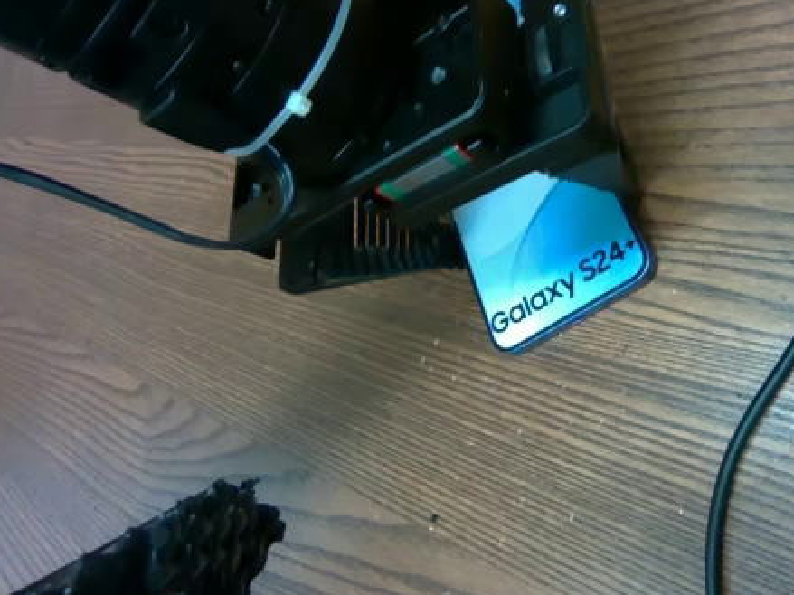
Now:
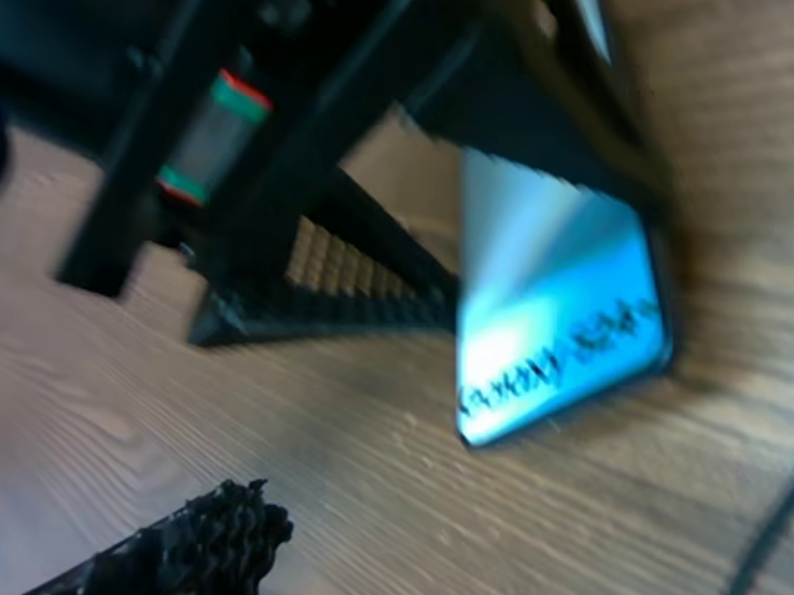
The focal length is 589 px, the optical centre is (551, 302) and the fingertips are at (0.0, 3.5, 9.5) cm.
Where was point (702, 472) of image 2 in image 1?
[704, 360]
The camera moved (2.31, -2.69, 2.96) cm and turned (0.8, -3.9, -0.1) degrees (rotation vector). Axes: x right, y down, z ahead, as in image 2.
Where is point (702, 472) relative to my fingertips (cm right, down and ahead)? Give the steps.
Same point in image 1: (704, 360)
Lens distortion: small
Corrected for the turn = (704, 360) rotated by (-0.8, 3.9, 0.1) degrees = (748, 370)
Shift in y = 370 - 472 = -102 px
Pixels from centre = 370 - 302 = 68 px
Depth = (focal length · move down - pixels from centre · move ahead) / shift = (589 · (-2.69) - 68 · 2.96) / (-102) = (-1584.41 - 201.28) / (-102) = -1785.69 / (-102) = 17.5 cm
Right of the camera = (x - centre x) · depth / focal length = (702 - 551) · 17.5 / 589 = 4.5 cm
Down from the camera = (y - centre y) · depth / focal length = (472 - 302) · 17.5 / 589 = 5.1 cm
Offset = (right, down, depth) - fingertips = (4.5, 5.1, 17.5) - (0.0, 3.5, 9.5) = (4.5, 1.6, 8.0) cm
Is that point where the fingertips would close? no
